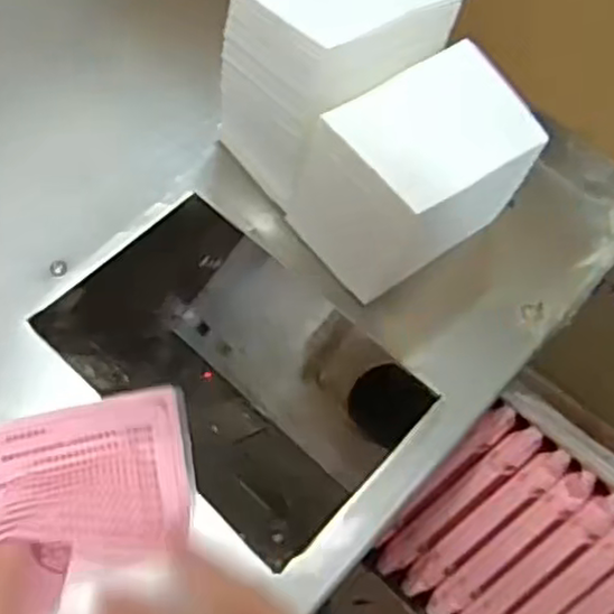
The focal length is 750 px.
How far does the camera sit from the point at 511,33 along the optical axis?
45.4cm

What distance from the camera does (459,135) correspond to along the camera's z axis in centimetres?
37.5

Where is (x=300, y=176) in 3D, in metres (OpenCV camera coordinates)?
(-0.005, -0.069, 0.397)

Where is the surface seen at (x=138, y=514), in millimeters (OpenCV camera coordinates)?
(-69, 85, 301)

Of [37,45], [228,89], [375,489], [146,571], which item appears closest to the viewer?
[146,571]

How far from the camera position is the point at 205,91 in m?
0.46

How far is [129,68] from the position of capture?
469mm

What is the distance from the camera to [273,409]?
1.776 ft

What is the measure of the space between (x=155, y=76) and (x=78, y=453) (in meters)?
0.26

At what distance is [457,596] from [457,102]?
26.5cm

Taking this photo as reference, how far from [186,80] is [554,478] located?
31.3cm

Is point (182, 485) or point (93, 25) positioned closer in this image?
point (182, 485)

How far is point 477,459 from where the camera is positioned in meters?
0.44

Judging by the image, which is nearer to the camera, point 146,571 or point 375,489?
point 146,571

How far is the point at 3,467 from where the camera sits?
300 mm

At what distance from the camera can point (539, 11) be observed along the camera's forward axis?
436 mm

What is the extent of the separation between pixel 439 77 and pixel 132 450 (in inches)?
9.22

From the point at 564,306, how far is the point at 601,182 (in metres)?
0.09

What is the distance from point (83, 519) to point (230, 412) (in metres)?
0.21

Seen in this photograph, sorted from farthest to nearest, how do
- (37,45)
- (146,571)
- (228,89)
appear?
1. (37,45)
2. (228,89)
3. (146,571)

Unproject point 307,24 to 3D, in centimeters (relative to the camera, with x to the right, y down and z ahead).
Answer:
(-0.1, -13.1, 34.6)

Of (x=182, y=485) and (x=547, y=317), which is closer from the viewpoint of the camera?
(x=182, y=485)

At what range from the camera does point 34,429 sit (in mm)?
310
